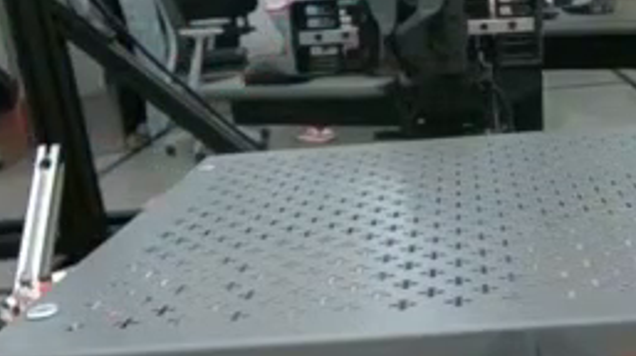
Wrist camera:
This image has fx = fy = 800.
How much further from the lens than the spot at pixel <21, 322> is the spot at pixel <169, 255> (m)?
0.042
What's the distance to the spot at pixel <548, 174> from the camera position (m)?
0.344
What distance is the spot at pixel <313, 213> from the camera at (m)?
0.327
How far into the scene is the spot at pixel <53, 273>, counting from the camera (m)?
0.773
